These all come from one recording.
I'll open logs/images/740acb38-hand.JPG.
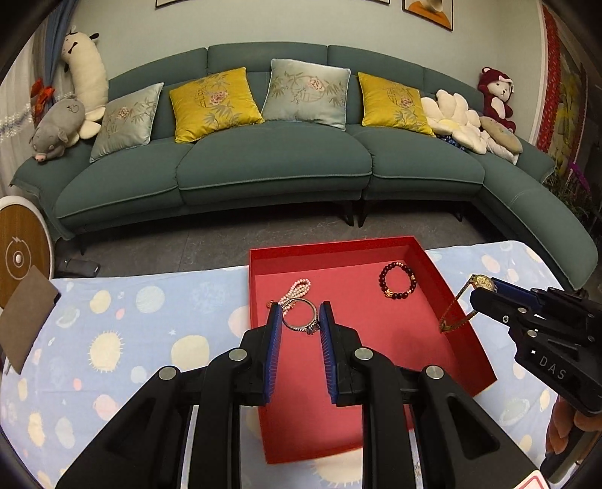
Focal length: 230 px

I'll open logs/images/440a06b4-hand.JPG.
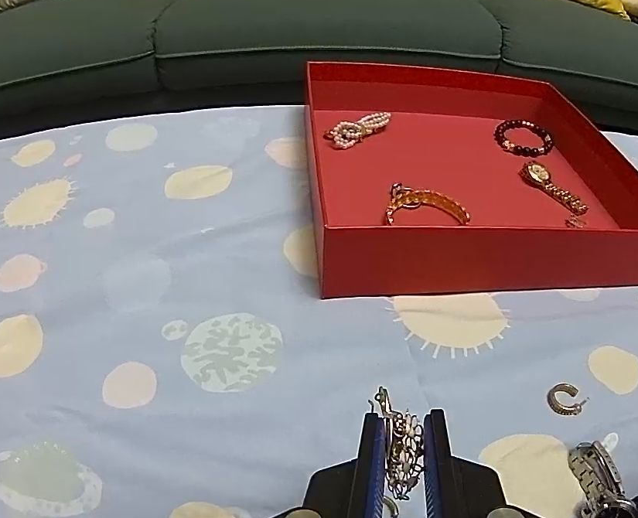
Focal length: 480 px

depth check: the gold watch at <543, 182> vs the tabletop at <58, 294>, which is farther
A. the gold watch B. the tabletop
A
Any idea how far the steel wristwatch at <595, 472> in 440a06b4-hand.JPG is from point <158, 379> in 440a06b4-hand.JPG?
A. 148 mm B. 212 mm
B
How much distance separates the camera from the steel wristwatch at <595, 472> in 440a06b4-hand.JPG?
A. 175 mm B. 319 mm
A
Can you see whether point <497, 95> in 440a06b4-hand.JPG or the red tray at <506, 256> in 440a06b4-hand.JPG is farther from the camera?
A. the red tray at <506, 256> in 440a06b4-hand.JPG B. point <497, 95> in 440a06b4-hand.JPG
B
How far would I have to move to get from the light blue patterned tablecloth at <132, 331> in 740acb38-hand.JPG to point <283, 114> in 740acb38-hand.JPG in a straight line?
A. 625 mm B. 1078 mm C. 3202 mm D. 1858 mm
B
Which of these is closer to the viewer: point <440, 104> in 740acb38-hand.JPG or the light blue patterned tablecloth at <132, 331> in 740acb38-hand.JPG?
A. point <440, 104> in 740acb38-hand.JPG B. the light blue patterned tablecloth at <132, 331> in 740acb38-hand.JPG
B
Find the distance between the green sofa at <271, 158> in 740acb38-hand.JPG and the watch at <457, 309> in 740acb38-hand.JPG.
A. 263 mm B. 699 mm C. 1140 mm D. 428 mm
B
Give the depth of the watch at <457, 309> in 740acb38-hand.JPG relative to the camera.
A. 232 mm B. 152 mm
A
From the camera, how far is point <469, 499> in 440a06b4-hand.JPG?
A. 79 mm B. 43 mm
A
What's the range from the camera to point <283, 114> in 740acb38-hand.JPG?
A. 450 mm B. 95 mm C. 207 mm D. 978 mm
D
